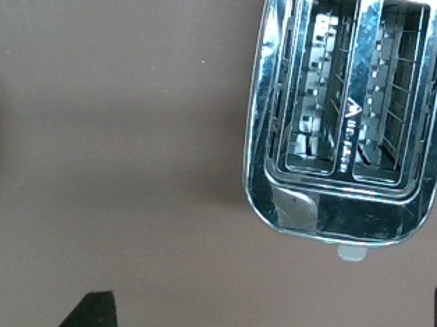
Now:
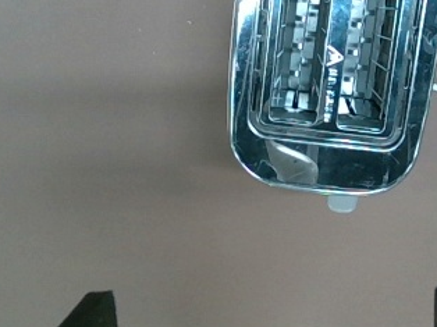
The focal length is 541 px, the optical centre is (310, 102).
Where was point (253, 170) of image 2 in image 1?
[267, 217]
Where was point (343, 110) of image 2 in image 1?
[357, 159]
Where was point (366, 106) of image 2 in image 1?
[377, 153]
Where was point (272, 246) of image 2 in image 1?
[274, 289]
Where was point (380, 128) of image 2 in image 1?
[396, 180]
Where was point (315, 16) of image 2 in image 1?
[328, 61]
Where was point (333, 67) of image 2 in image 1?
[351, 118]
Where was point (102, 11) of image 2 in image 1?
[116, 47]
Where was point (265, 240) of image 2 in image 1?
[268, 282]
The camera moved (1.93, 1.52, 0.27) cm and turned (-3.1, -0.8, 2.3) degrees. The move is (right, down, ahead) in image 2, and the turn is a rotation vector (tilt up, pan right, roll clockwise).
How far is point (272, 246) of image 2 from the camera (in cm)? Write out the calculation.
Same point in image 1: (274, 289)
Lens distortion: small
Corrected for the turn = (274, 289) rotated by (3.1, 0.8, -2.3) degrees = (289, 258)
Parallax in x = 289 - 272 = 17 px
Pixels from centre = 289 - 310 = -21 px
Depth = (focal length · move right - pixels from centre · move ahead) / parallax = (541 · 1.93 - (-21) · 0.27) / 17 = (1044.13 - (-5.67)) / 17 = 1049.8 / 17 = 61.8 cm
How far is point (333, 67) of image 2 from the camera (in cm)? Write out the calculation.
Same point in image 1: (351, 118)
Lens distortion: small
Corrected for the turn = (351, 118) rotated by (3.1, 0.8, -2.3) degrees = (359, 87)
Parallax in x = 359 - 333 = 26 px
Pixels from centre = 359 - 310 = 49 px
Depth = (focal length · move right - pixels from centre · move ahead) / parallax = (541 · 1.93 - 49 · 0.27) / 26 = (1044.13 - 13.23) / 26 = 1030.9 / 26 = 39.7 cm
